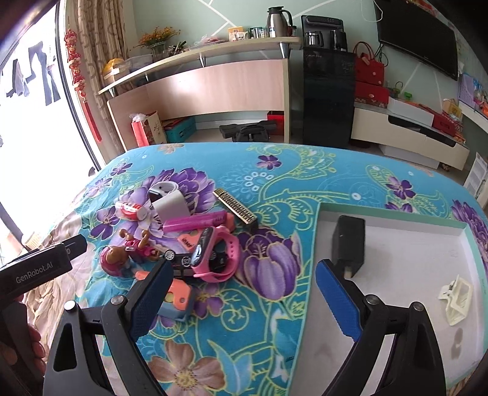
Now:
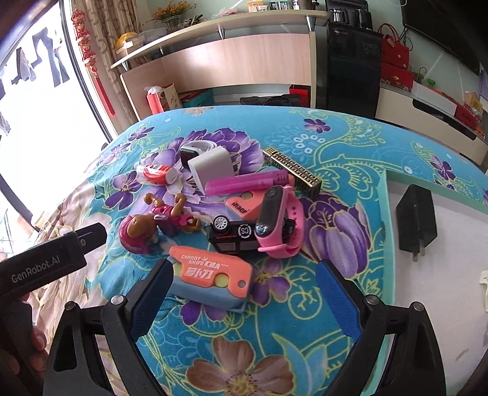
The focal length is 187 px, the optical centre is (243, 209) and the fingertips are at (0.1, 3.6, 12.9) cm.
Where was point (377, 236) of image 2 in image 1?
[309, 263]
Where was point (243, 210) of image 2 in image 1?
[189, 245]
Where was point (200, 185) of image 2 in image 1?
[162, 222]
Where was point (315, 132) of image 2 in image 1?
[265, 168]
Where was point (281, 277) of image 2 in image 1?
[217, 297]
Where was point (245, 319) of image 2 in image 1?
[189, 328]
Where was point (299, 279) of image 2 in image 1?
[231, 299]
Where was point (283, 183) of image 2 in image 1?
[219, 223]
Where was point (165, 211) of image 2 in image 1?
[134, 244]
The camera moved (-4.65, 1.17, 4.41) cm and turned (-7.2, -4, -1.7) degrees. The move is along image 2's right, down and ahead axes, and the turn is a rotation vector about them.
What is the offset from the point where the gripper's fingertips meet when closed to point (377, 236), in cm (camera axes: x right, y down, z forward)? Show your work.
In image 1: (309, 263)
Lens distortion: too large to triangulate
Estimated depth ≈ 14.6 cm
Right of the camera ≈ 13.0 cm
Down from the camera ≈ 2.6 cm
Offset = (right, down, depth) - fingertips = (13.0, 2.6, 14.6) - (0.1, 3.6, 12.9) = (12.9, -1.0, 1.7) cm
Would closing now pinch that exact spot? no
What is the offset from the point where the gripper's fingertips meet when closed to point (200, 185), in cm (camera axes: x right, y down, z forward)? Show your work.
In image 1: (162, 222)
Lens distortion: too large to triangulate
Estimated depth ≈ 20.4 cm
Right of the camera = (x - centre x) · depth / focal length = (200 - 243) · 20.4 / 187 = -4.7 cm
Down from the camera = (y - centre y) · depth / focal length = (185 - 209) · 20.4 / 187 = -2.6 cm
Offset = (right, down, depth) - fingertips = (-4.7, -2.6, 20.4) - (0.1, 3.6, 12.9) = (-4.8, -6.2, 7.5) cm
Would closing now pinch that exact spot? no
